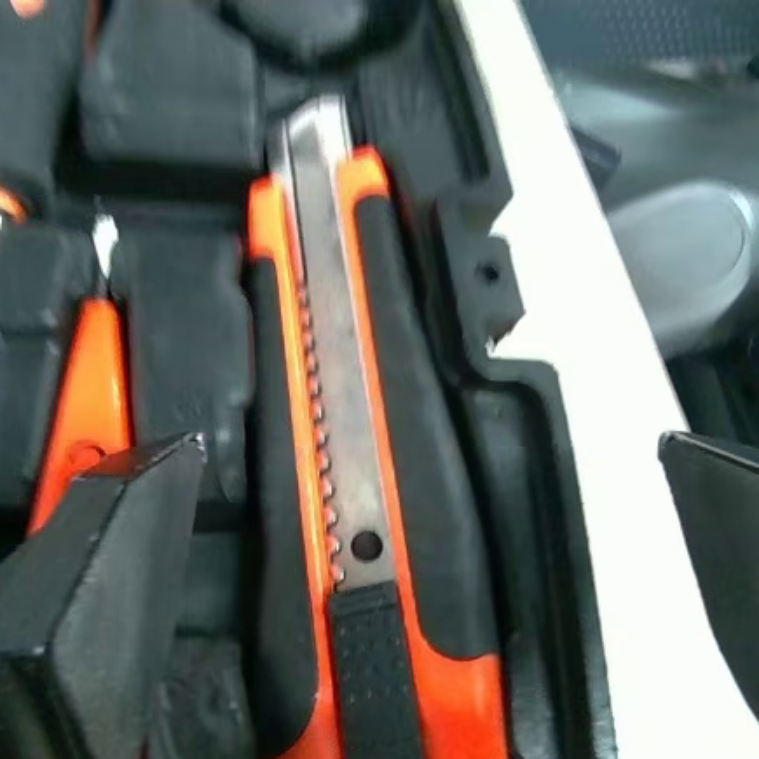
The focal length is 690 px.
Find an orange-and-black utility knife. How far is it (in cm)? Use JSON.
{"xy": [376, 655], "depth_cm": 10.3}
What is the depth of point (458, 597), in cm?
10.6
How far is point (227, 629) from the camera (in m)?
0.109
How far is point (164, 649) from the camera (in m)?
0.088
